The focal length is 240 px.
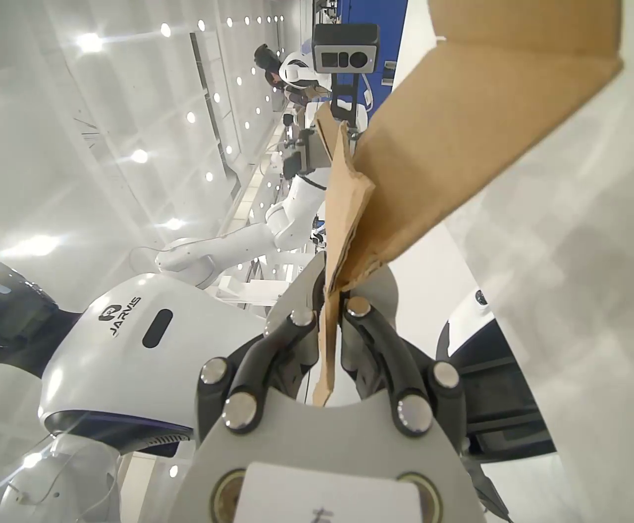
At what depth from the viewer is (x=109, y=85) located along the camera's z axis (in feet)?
9.509

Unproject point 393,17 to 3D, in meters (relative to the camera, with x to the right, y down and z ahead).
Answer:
(0.268, -0.936, 0.894)

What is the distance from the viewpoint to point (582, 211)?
0.149 meters

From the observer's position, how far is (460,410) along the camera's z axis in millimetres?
63

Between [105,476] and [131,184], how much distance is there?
4.311m

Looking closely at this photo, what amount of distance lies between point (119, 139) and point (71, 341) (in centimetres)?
420.0

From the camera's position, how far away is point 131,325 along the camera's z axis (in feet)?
1.172

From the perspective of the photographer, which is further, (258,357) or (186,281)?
(186,281)

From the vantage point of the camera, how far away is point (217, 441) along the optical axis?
0.054 metres

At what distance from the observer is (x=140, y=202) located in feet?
11.847

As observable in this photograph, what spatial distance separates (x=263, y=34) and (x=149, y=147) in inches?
176.66

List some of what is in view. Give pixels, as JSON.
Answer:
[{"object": "cardboard", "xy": [446, 124]}]

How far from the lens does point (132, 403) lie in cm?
31.6

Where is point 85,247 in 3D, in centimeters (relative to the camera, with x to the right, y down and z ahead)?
(-316.8, -7.4, 291.0)

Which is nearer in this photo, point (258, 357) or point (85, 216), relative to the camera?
point (258, 357)

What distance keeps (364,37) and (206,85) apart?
5982mm

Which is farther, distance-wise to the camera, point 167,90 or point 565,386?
point 167,90

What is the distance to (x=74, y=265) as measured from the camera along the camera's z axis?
9.165 ft
